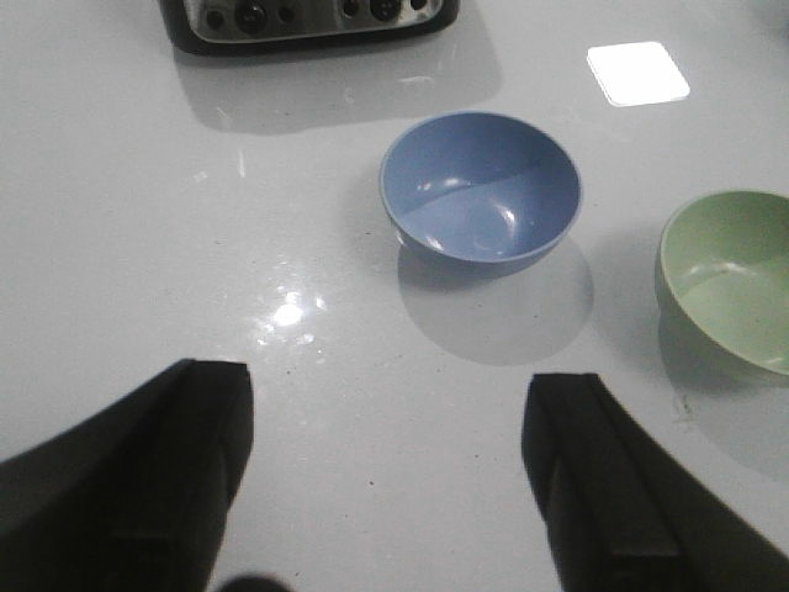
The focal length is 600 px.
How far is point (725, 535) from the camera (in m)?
0.073
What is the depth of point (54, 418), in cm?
36.6
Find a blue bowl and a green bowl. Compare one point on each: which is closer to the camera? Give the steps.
Blue bowl: pixel (481, 191), depth ≈ 46.1 cm
Green bowl: pixel (721, 276), depth ≈ 41.4 cm
Compare the depths: 41.4 < 46.1
Closer to the camera: green bowl
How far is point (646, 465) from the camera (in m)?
0.086
